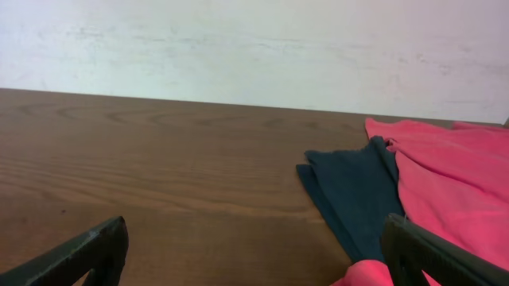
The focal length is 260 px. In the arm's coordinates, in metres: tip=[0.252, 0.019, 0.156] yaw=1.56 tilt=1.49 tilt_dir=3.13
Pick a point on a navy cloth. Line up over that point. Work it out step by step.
Navy cloth: pixel (348, 178)
Going straight down, the gripper lands: below the picture
Offset right in the picture: about 0.137 m
Offset up in the picture: about 0.227 m
Picture right, in the arm's axes = (cos(yaw), sin(yaw)) = (cos(1.56), sin(1.56)) = (0.011, 1.000)
Picture up, in the arm's axes = (-sin(yaw), cos(yaw)) = (-1.000, 0.011)
Move = offset right * picture right + offset up * picture up = 0.137 * (0.011, 1.000) + 0.227 * (-1.000, 0.011) = (-0.225, 0.139) m
New position = tip + move = (0.252, 0.019) + (-0.225, 0.139) = (0.027, 0.158) m
Length of the move = sqrt((-0.225)^2 + 0.139^2) = 0.264 m
Already lined up (within 0.02 m)? 0.264 >= 0.02, so no
